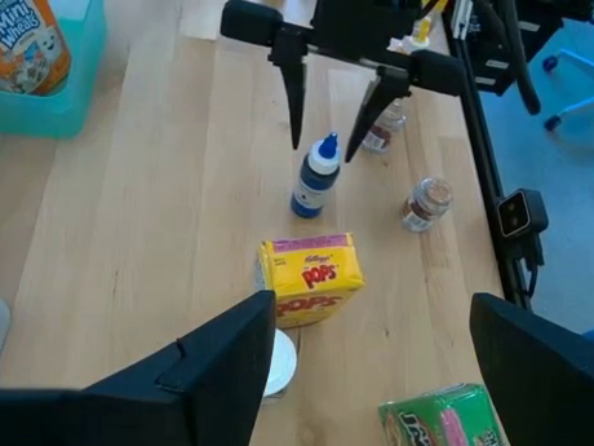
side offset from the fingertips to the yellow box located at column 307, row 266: left: 2.8 centimeters
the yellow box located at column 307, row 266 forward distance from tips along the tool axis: 16.4 centimeters
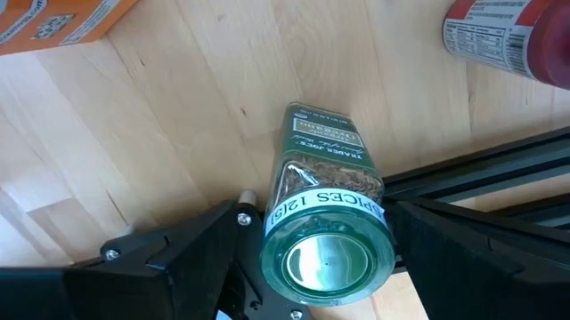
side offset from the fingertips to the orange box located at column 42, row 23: left: 10.0 centimeters
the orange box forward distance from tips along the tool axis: 1.8 centimeters
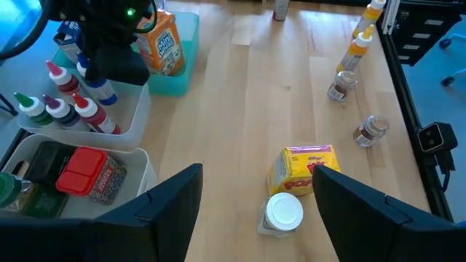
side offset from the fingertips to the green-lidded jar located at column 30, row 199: left: 28.2 centimeters
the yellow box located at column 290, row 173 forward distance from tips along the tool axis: 16.2 centimeters
